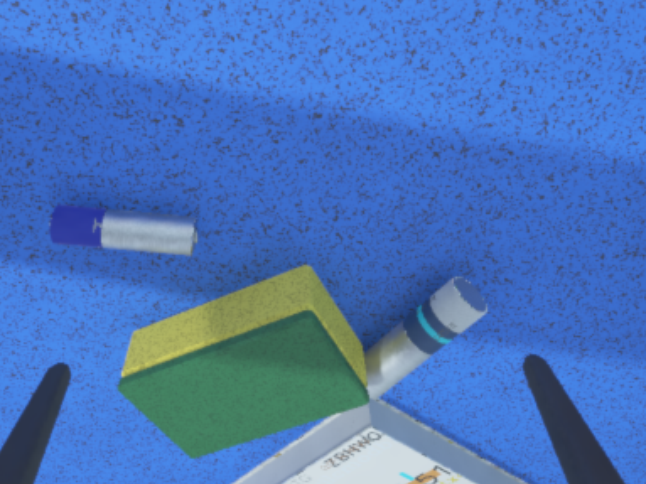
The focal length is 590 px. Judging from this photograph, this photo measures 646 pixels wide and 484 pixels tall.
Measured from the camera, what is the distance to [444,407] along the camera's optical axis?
0.30 meters

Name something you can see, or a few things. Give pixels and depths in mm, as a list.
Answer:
- battery (123,230): 207 mm
- sponge (247,365): 227 mm

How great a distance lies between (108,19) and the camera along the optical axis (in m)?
0.17

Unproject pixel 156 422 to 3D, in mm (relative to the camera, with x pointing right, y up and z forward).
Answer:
(-69, -74, 247)

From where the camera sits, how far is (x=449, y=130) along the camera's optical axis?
0.20 m

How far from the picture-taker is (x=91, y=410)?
0.29 metres

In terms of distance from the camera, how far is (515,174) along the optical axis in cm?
21.6

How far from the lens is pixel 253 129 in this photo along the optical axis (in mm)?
199

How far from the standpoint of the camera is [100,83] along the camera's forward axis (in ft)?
0.61

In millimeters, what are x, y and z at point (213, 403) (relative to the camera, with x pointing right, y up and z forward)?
(-44, -64, 241)

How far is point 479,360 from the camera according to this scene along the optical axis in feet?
0.92
